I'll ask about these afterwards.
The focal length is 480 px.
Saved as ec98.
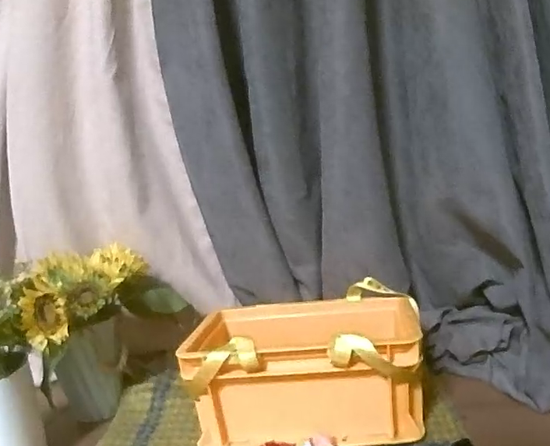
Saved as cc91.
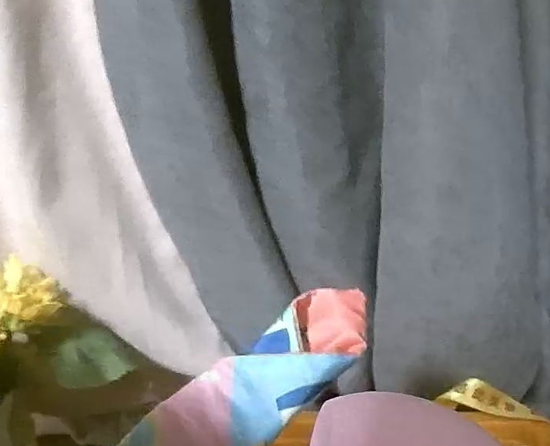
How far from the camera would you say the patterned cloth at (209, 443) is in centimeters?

15.3 cm

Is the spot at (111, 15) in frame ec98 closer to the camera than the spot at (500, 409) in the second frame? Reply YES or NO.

NO

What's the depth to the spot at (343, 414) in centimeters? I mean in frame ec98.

53.3 cm

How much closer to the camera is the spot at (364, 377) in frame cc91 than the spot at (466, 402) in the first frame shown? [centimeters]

21.7 cm

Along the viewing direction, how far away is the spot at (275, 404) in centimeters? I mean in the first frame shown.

54.4 cm

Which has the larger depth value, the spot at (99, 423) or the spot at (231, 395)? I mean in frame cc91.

the spot at (99, 423)

